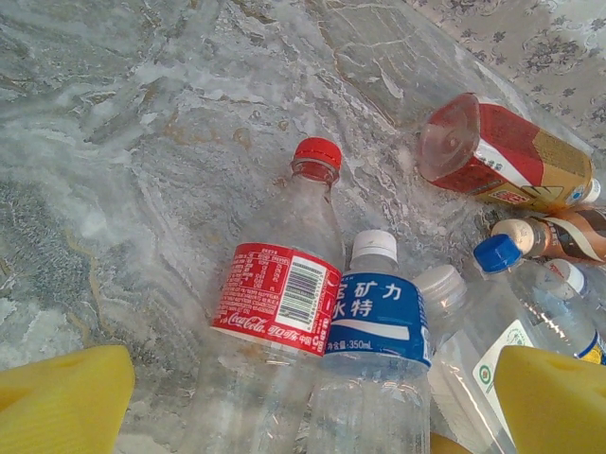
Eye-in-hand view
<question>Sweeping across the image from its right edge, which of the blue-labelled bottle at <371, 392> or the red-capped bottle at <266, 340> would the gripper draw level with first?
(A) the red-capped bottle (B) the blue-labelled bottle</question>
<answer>(B)</answer>
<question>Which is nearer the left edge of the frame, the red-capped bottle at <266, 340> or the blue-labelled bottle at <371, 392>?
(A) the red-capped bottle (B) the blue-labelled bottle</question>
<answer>(A)</answer>
